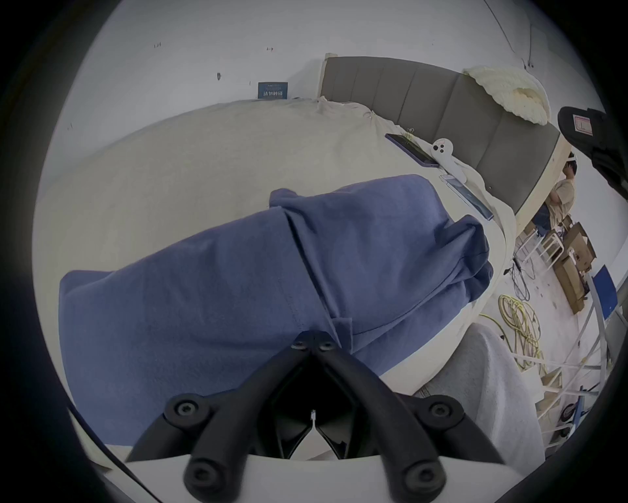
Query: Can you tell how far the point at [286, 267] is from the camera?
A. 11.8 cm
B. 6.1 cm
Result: A. 11.8 cm
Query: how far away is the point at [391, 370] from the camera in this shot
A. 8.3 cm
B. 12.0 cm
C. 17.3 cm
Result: B. 12.0 cm
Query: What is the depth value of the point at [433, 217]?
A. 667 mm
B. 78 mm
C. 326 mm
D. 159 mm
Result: D. 159 mm
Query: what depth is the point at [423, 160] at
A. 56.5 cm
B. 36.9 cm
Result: B. 36.9 cm
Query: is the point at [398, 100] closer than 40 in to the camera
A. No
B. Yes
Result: B. Yes
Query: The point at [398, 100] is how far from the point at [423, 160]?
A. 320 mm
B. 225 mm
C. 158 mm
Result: A. 320 mm
